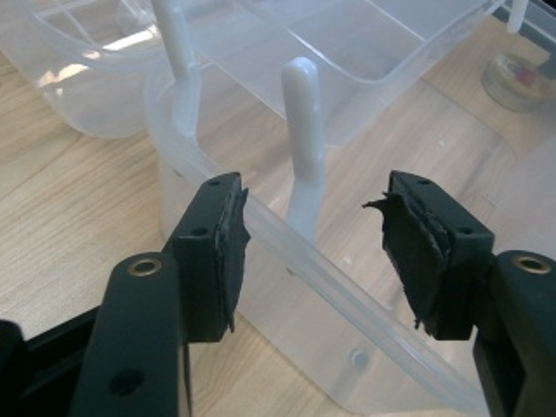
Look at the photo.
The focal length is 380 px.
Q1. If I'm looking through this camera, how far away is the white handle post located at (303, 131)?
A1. roughly 0.112 metres

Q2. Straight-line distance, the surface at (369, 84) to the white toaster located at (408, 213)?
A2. not in the image

